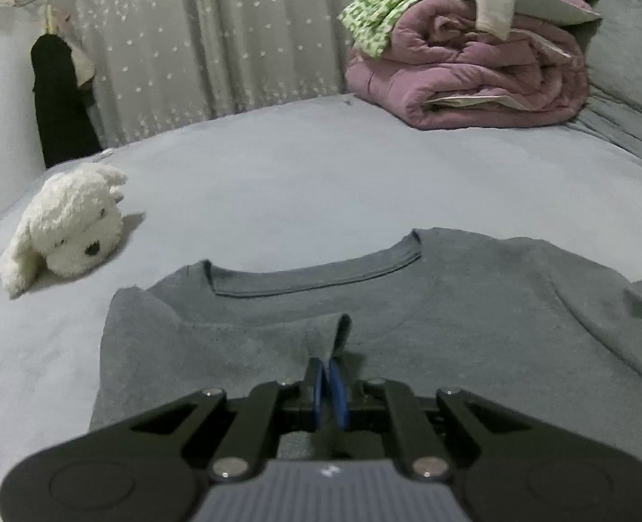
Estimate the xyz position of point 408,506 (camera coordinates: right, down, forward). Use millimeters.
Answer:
(14, 38, 42)

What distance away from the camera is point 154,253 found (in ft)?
1.123

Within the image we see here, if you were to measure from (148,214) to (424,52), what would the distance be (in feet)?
1.988

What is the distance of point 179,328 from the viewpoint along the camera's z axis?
19.0 centimetres

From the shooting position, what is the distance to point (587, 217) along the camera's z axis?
0.937 feet

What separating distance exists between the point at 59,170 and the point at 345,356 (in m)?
1.617

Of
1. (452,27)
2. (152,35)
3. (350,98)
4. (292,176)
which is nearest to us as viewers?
(292,176)

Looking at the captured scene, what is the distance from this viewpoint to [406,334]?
0.198 m

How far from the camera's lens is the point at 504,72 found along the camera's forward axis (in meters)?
0.589

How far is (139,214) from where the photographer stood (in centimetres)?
46.0

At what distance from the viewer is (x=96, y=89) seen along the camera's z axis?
5.874 feet

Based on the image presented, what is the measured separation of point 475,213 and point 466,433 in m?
0.296

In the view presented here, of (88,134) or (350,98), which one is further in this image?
(88,134)

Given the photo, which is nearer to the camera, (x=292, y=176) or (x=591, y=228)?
(x=591, y=228)

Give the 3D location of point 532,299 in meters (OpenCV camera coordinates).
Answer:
(0.146, 0.024, 0.199)

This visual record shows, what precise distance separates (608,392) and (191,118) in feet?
7.819

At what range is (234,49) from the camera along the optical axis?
5.913 ft

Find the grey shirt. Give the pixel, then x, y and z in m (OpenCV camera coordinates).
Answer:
(413, 320), at (0.059, 0.037, 0.206)
